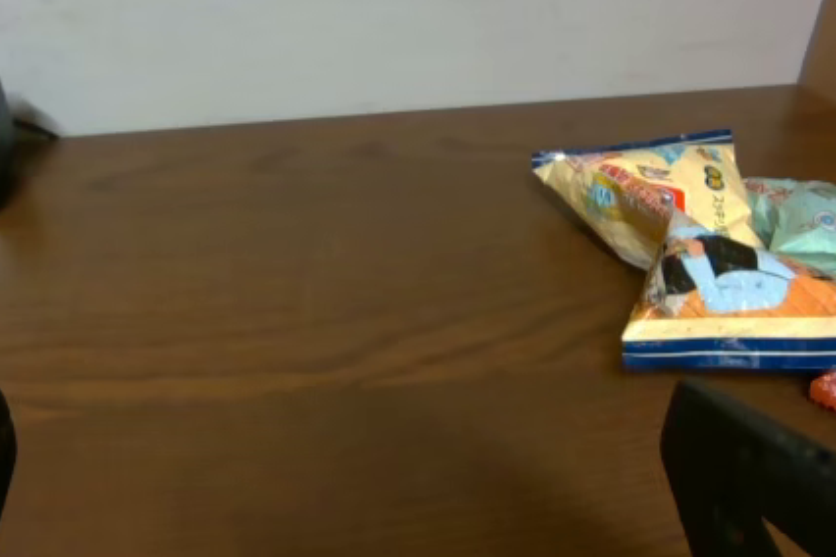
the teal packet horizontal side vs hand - right
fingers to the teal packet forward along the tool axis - 0.24 m
